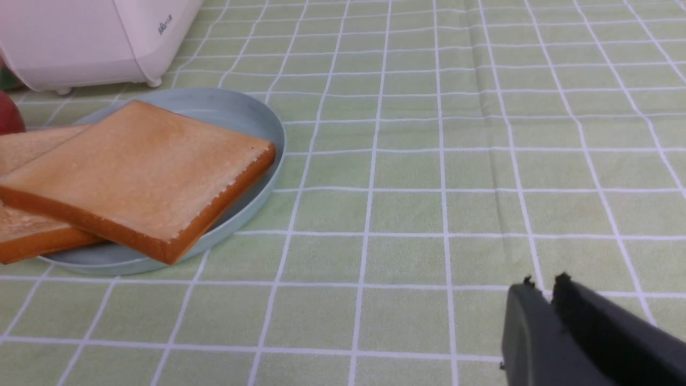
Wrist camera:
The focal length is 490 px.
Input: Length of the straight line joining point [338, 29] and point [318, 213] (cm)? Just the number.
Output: 26.9
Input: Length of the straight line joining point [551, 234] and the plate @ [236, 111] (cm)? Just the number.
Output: 25.3
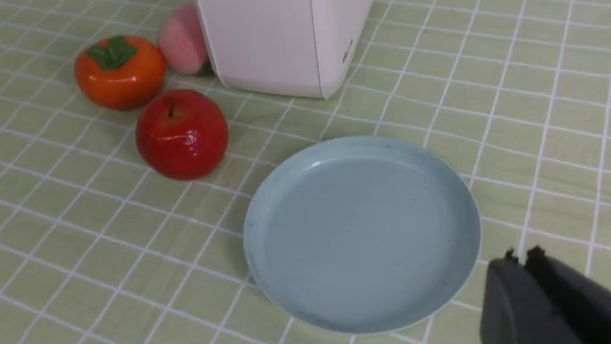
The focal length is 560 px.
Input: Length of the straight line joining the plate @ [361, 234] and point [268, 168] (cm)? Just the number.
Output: 11.7
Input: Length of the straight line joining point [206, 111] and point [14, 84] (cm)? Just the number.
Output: 32.2
